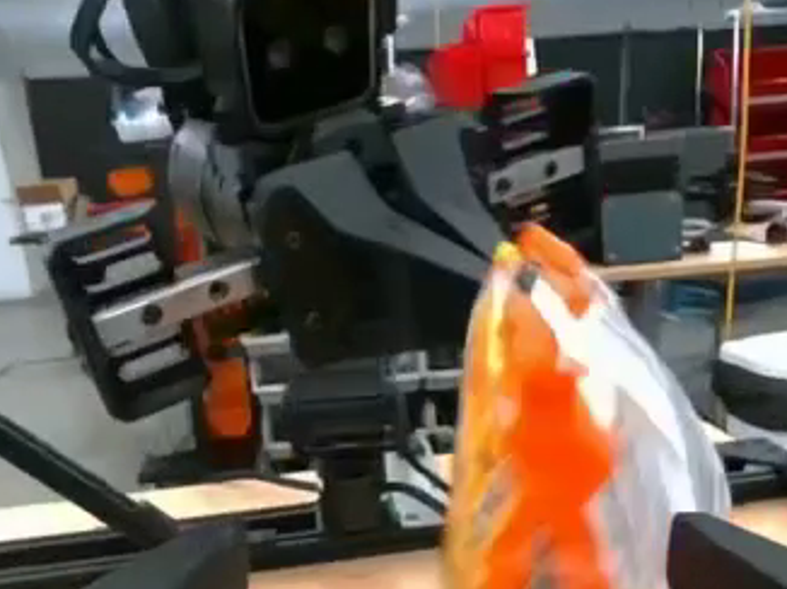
Q: Check: the packet at (583, 462) lies to the left of the end effector? Return JSON.
A: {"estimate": false}
Q: What advance is still needed to bring the fingertips level with the packet at (583, 462) (cm)? Return JSON.
A: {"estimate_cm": 0.7}
Q: Hand frame: the packet at (583, 462)'s up/down offset from the tool axis (cm)? Return JSON. Use signs: + is down.
A: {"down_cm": -0.9}
